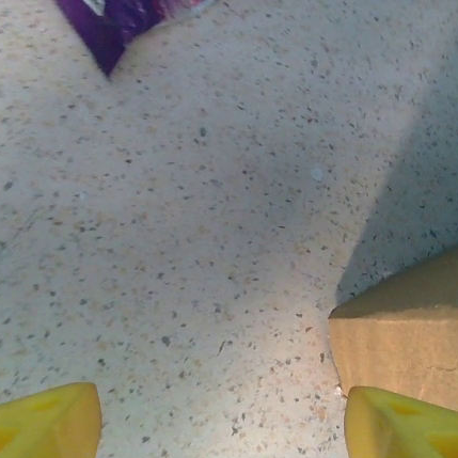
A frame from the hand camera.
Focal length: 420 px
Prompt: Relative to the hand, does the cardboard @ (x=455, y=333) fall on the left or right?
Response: Right.

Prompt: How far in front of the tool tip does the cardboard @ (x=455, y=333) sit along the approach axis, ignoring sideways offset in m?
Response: Approx. 0.027 m.

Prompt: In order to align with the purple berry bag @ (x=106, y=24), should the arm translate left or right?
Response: Left.

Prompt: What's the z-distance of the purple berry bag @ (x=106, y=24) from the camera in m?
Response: Approx. 0.192 m.

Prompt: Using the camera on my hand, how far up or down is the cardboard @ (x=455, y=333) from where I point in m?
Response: 0.001 m up.

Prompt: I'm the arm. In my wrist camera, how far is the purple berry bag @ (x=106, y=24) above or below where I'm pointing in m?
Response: 0.082 m up.

